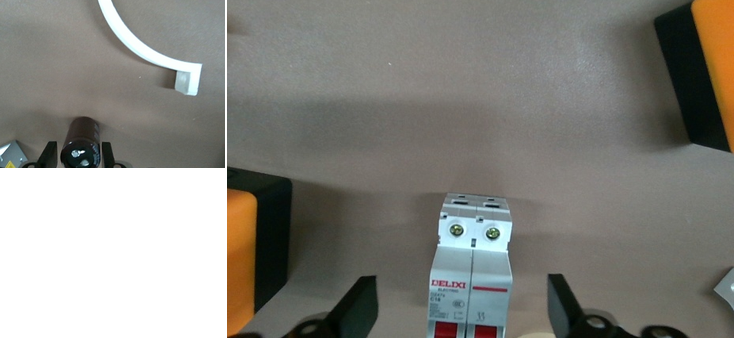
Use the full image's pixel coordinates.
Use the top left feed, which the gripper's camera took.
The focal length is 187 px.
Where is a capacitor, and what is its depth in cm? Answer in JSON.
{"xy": [81, 146], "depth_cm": 13.2}
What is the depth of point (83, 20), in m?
0.154
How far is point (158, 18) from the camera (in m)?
0.152
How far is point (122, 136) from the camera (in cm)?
18.0
